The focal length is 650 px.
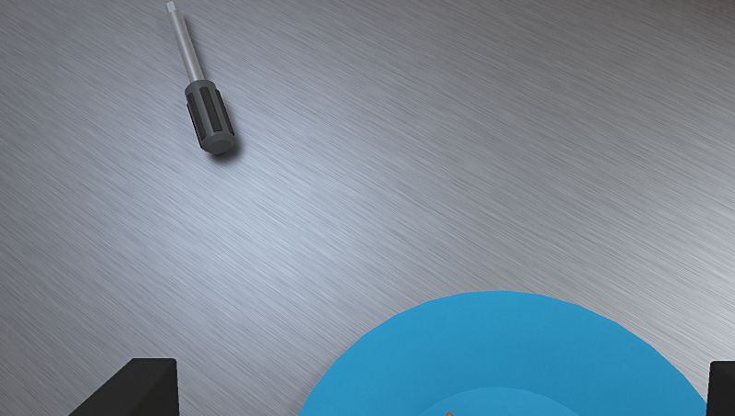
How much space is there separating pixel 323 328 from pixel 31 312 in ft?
0.610

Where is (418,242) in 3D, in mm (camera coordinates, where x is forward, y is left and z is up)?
(394, -31, -21)

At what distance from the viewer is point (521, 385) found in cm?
35.0

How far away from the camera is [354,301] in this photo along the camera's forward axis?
38.4cm

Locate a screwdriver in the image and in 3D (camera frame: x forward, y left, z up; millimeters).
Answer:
(201, 93), at (428, 110, 76)

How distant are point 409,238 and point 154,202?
0.170 meters

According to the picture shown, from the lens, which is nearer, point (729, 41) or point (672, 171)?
point (672, 171)

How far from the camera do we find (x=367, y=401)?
1.147 ft

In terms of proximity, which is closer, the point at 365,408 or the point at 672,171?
the point at 365,408

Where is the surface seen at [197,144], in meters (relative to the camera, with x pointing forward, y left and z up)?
(0.440, 0.116, 0.043)

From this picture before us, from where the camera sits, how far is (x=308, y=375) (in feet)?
1.216

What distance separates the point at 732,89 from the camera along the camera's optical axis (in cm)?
40.9

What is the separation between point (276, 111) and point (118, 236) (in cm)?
13.2

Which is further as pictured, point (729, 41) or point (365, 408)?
point (729, 41)

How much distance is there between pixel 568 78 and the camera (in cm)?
42.6

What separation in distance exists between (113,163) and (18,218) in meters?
0.071

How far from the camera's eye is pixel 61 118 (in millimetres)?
462

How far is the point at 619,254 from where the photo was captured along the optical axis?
376 millimetres
